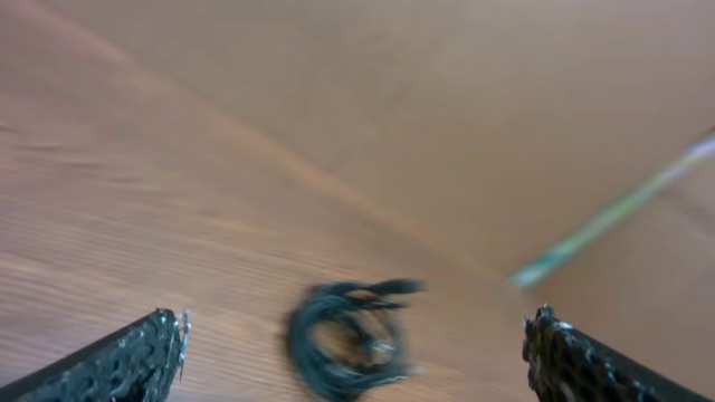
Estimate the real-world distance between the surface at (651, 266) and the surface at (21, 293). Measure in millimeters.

1132 millimetres

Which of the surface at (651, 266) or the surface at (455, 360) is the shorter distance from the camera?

the surface at (455, 360)

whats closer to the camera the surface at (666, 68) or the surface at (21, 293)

the surface at (21, 293)

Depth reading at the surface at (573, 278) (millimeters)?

1000 millimetres

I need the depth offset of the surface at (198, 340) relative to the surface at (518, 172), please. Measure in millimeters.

-551 millimetres

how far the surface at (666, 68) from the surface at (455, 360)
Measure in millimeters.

734 millimetres

